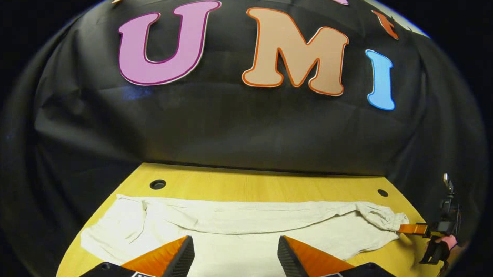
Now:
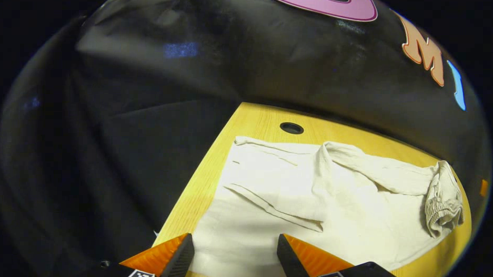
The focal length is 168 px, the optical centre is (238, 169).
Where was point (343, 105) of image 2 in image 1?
[208, 156]
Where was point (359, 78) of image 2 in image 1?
[210, 131]
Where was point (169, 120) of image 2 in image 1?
[97, 179]
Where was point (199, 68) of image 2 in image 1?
[107, 143]
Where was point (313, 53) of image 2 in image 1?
[167, 122]
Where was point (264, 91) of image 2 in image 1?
[148, 155]
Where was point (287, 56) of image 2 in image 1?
[151, 129]
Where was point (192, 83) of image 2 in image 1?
[105, 153]
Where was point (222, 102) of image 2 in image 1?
[126, 164]
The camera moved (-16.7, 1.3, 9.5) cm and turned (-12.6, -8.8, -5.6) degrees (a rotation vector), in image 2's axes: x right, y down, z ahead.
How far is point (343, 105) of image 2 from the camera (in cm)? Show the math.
Match in image 1: (208, 156)
Lens distortion: too large to triangulate
Depth by eye: about 20.8 cm
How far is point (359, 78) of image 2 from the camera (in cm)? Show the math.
Match in image 1: (210, 131)
Lens distortion: too large to triangulate
Depth by eye: about 15.8 cm
